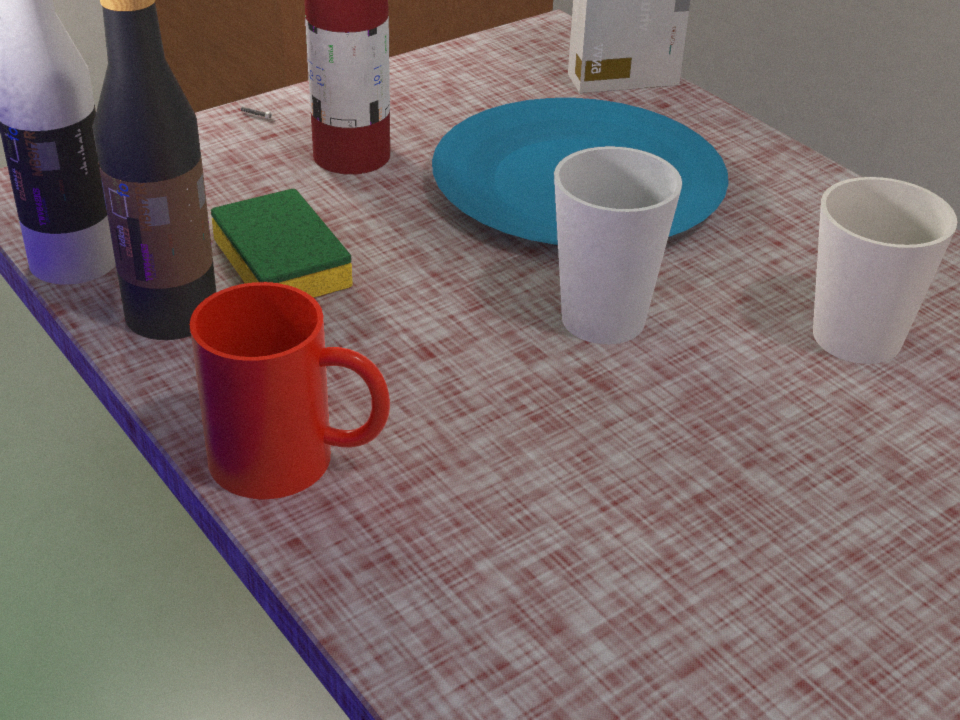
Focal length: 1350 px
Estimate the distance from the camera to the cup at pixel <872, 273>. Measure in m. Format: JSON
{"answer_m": 0.805}

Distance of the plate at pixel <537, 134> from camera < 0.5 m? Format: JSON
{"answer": false}

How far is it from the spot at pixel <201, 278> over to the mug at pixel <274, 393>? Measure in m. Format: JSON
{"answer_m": 0.173}

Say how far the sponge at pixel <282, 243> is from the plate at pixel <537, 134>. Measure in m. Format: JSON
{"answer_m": 0.265}

